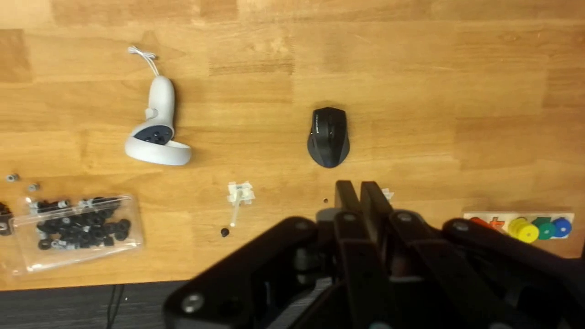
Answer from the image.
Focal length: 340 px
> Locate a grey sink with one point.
Can't see any grey sink
